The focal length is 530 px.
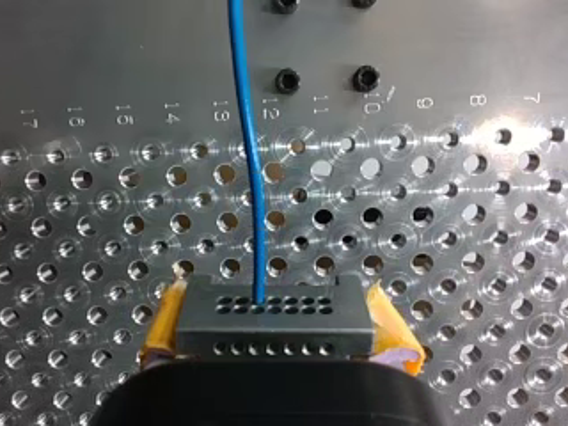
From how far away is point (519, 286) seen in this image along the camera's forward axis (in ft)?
0.734

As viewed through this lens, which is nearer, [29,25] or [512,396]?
[29,25]

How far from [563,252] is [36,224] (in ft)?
0.721

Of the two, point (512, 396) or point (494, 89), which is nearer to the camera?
point (494, 89)

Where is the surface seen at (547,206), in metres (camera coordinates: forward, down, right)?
(0.218, -0.002, 0.105)

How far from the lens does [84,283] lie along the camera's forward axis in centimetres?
23.0

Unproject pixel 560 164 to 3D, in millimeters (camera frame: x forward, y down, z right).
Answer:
(215, -19, 108)

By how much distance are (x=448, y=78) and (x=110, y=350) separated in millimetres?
182

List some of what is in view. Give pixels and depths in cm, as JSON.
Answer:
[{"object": "connector", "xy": [274, 311], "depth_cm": 10.8}]

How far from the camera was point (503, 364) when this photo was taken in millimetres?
229

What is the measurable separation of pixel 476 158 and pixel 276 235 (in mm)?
86

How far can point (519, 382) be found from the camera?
23.0 cm

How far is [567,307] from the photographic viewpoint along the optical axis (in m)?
0.227

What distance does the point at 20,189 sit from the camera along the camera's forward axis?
22.4 centimetres

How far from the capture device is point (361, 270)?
22.5 cm

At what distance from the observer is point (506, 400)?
0.232 metres

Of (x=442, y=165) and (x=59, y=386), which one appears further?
(x=59, y=386)

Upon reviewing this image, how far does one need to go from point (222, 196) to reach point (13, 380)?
0.426 ft
